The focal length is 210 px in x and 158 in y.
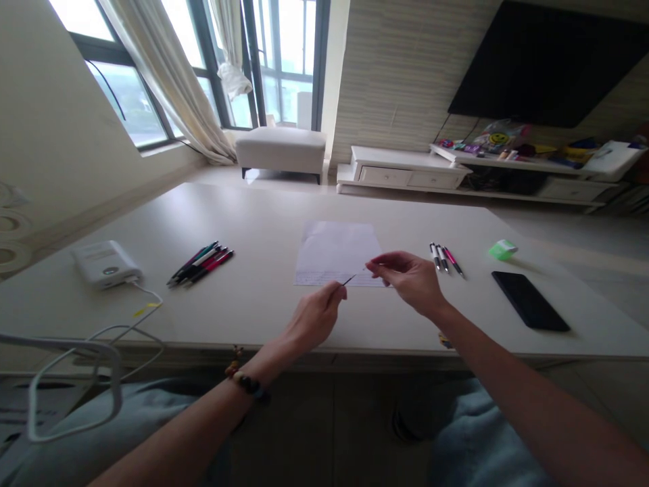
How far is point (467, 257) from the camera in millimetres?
543

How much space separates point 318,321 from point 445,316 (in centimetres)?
15.6

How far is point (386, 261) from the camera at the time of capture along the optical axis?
312 mm

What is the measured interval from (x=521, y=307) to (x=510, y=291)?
0.157ft

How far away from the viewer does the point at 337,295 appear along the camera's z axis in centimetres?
31.9

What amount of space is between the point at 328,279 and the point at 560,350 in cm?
43.6

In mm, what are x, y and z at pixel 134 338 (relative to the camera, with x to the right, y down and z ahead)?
(-259, 171, 314)

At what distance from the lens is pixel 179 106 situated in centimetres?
149.6

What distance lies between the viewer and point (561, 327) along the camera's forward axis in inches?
14.91

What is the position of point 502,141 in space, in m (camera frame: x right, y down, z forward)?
(1.432, -1.084, 1.605)

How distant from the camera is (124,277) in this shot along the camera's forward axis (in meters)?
0.41

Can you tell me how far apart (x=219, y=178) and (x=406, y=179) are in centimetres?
159.2

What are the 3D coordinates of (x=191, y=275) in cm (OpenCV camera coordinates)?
(-25.6, 8.2, 43.7)

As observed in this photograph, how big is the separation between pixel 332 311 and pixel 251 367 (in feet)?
0.39

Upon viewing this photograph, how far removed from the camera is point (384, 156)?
165.7 centimetres

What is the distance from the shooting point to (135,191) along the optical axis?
4.920 ft

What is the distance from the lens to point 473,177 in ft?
5.94
